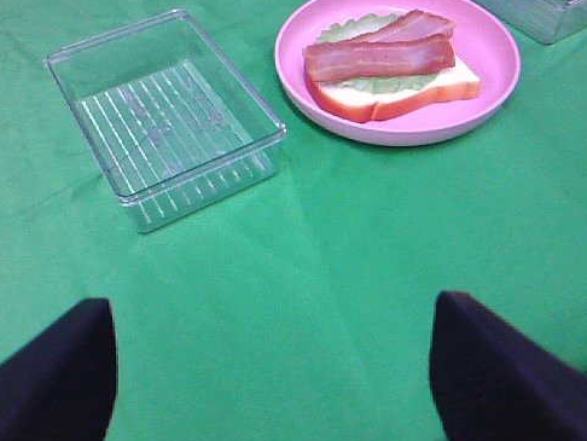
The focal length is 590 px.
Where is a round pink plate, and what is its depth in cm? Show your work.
Pixel: (483, 42)
Endpoints: (275, 63), (519, 63)
Apparent span = 519 - 275 = 244 px
Actual span: about 20.8 cm
Distance from the camera = focal length * actual span / apparent span = 590 * 20.8 / 244 = 50.3 cm
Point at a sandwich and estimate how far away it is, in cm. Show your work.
Pixel: (373, 67)
Endpoints: (307, 84), (452, 47)
Apparent span = sqrt((452 - 307)^2 + (84 - 47)^2) = 150 px
Actual span: about 12.9 cm
Distance from the camera = focal length * actual span / apparent span = 590 * 12.9 / 150 = 50.7 cm
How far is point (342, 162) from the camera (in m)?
0.48
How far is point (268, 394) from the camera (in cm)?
36.1
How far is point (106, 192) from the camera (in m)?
0.47
